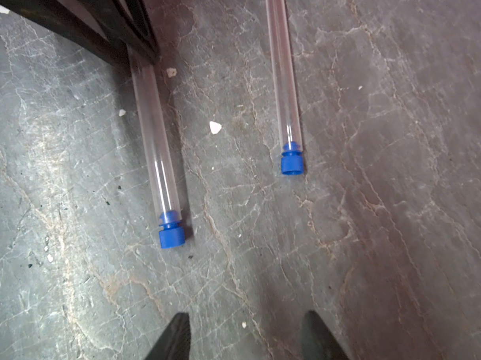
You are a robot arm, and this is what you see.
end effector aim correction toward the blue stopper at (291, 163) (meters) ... 0.03 to the right and 0.02 up
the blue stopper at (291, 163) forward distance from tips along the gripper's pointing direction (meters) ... 0.11
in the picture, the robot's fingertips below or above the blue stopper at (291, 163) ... below
